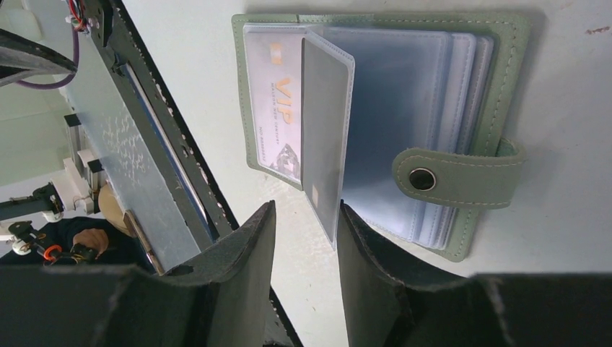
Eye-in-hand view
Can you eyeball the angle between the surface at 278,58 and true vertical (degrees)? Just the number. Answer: 89
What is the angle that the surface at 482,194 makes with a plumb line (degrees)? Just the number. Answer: 52
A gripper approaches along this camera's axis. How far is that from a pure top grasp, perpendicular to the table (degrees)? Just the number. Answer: 51
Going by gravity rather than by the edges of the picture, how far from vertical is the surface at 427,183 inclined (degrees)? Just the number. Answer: 77
